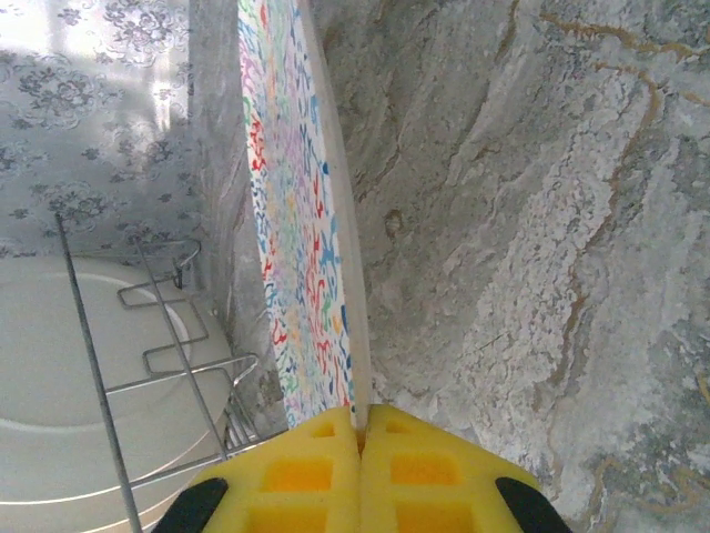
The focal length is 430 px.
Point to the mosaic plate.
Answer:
(294,221)

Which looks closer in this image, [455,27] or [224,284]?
[455,27]

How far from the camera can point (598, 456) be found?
13.7cm

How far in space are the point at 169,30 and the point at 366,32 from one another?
26.6 centimetres

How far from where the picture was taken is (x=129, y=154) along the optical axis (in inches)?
16.44

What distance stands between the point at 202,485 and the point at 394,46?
166mm

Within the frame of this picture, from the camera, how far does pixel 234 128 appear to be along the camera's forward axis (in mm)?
316

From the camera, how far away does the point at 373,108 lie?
0.620 feet

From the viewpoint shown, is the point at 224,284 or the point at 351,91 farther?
the point at 224,284

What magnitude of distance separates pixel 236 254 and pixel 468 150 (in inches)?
10.20

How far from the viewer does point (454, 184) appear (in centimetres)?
16.2

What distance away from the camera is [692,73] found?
0.323 feet

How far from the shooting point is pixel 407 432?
0.258ft

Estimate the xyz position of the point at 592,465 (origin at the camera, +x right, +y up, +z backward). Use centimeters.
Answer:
(7.7, -6.5, -13.9)

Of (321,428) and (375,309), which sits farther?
(375,309)

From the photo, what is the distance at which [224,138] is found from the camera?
1.098 ft

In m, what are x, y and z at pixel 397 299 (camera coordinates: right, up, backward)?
(0.019, -0.015, -0.203)

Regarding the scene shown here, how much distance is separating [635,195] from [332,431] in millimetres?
98
